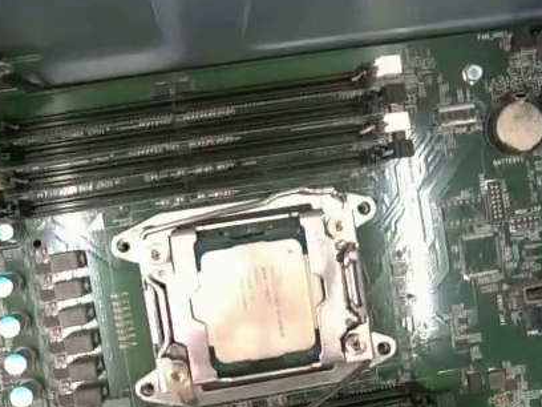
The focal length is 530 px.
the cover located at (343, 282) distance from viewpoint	202 mm
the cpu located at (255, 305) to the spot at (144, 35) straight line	102 mm
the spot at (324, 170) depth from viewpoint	209 mm
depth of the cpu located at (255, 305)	196 mm
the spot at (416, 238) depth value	213 mm
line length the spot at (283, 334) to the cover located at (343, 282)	30 mm
